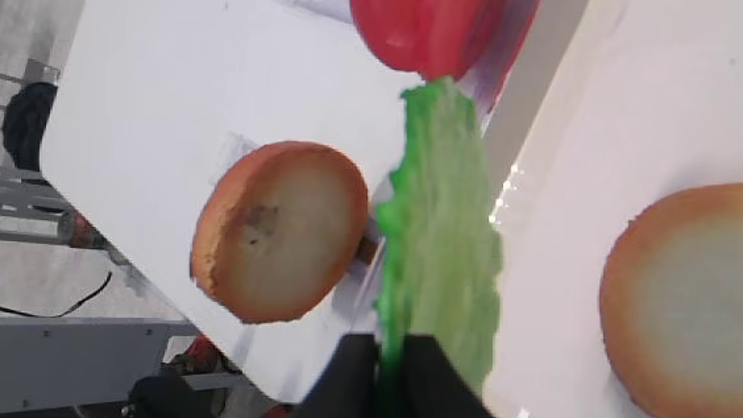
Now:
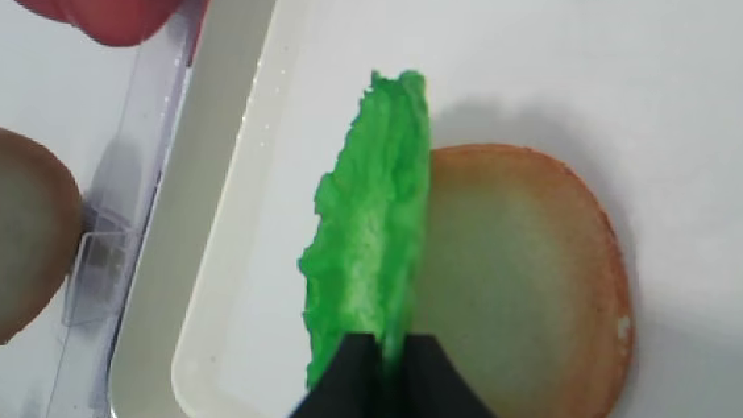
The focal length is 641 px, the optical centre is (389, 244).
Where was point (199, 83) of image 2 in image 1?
[496, 121]
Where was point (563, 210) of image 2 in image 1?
out of view
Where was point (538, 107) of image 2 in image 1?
out of view
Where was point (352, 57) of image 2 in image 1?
[628, 108]
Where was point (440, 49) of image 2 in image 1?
[716, 105]
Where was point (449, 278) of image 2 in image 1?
[726, 291]
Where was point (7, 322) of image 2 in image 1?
[306, 301]
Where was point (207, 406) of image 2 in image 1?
hidden
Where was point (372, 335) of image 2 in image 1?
on the gripper
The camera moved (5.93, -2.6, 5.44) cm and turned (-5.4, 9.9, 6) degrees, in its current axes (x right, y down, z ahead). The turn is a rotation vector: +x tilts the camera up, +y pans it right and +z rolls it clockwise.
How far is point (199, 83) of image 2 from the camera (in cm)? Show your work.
Same point in image 1: (496, 121)
Lens distortion: small
With the camera's turn undone = (496, 121) rotated by (5.4, -9.9, -6) degrees = (369, 54)
Parallax in x = 369 - 199 = 170 px
Pixels from centre = 369 - 389 = -20 px
Depth = (focal length * move right - pixels from centre * move ahead) / parallax = (641 * 5.93 - (-20) * 5.44) / 170 = (3801.13 - (-108.8)) / 170 = 3909.93 / 170 = 23.0 cm
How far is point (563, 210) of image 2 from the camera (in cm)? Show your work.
Same point in image 1: out of view, so can't triangulate
Depth ~ 17.7 cm
